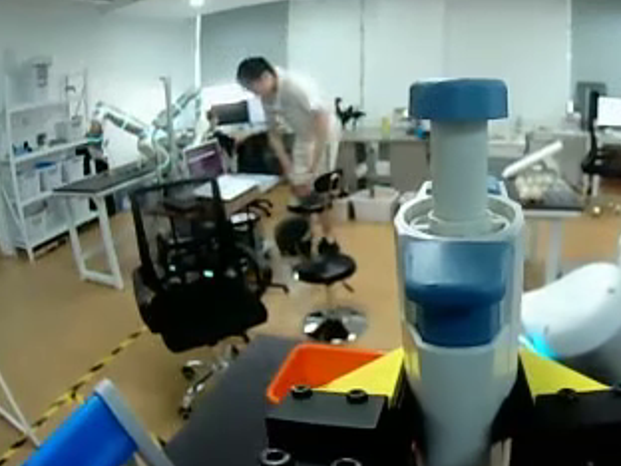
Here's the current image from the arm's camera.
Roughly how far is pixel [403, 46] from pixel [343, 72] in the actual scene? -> 0.86 m
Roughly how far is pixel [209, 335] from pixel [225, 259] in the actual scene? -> 0.44 m
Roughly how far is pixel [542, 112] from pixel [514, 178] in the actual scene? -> 3.08 m
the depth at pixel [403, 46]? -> 4.73 m
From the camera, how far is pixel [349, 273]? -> 2.15 m
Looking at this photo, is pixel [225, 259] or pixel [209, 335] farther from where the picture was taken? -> pixel [225, 259]
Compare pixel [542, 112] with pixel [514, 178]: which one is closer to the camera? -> pixel [514, 178]
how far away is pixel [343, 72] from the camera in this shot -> 5.19 m
